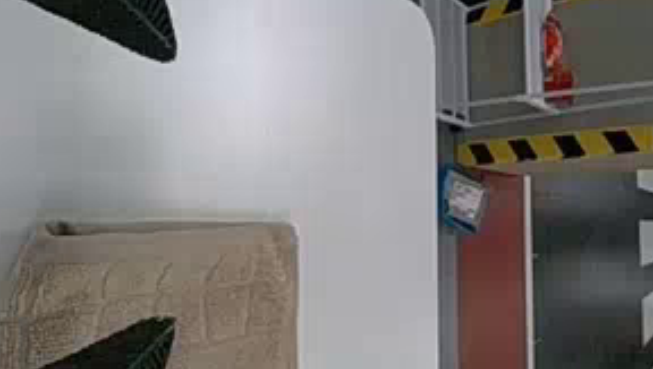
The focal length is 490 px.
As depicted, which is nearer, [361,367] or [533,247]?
[361,367]

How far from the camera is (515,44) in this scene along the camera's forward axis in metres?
2.004

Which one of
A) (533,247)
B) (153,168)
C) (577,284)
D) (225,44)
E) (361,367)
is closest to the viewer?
(153,168)

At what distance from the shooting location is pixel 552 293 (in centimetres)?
313.5

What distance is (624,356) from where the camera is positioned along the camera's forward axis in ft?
15.111

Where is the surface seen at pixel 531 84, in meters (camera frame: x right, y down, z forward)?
(0.711, -0.346, 1.640)

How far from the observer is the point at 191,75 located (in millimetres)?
303

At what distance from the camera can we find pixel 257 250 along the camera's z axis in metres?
0.306

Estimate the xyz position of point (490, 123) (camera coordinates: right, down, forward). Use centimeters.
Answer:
(70.1, -26.1, 203.6)

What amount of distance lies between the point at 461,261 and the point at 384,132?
6.384 ft

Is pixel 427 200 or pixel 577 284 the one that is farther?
pixel 577 284

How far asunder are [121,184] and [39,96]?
2.21 inches

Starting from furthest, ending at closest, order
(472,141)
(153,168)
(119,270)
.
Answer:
(472,141) → (153,168) → (119,270)

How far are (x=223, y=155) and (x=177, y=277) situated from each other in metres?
0.083

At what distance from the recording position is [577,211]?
11.861 ft

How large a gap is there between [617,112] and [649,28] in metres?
0.316

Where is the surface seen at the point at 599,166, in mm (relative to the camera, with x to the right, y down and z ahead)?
(1247, -83, 2129)

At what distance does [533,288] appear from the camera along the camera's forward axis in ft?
9.507

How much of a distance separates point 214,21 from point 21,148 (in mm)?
135

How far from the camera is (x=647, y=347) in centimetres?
546.9

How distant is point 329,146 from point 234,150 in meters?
0.088

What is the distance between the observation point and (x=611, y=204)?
443.9cm
